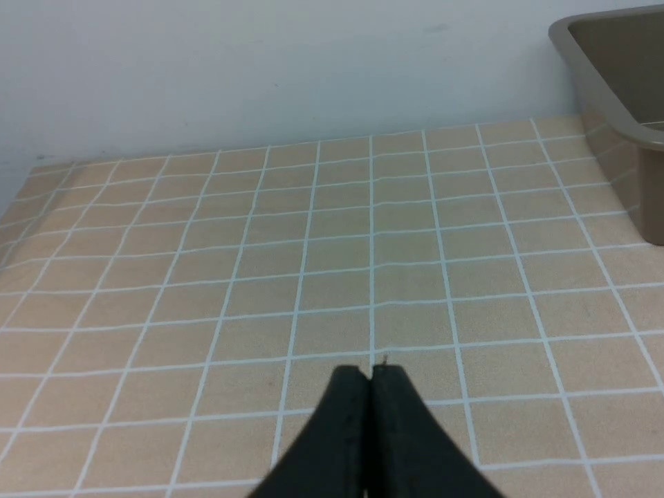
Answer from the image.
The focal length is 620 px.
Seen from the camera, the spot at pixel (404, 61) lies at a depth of 21.1 inches.
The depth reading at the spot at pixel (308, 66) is 21.5 inches.
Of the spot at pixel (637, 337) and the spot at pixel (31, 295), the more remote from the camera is the spot at pixel (31, 295).
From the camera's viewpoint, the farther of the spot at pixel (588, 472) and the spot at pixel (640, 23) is the spot at pixel (640, 23).
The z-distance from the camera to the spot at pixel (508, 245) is 16.2 inches.
